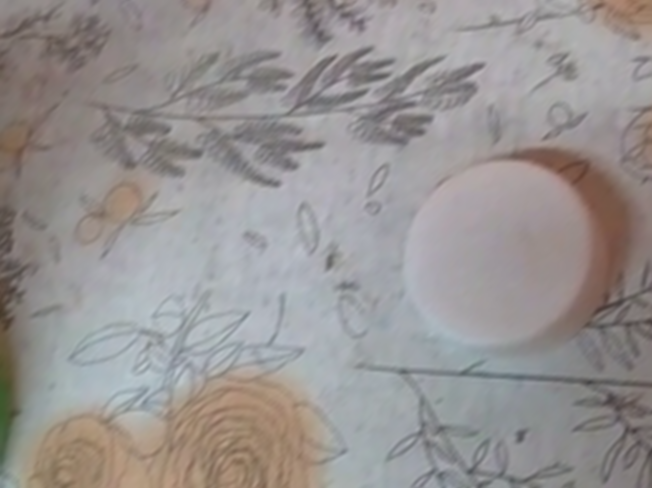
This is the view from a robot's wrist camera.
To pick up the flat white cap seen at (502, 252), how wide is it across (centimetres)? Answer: Probably around 4.0 cm.
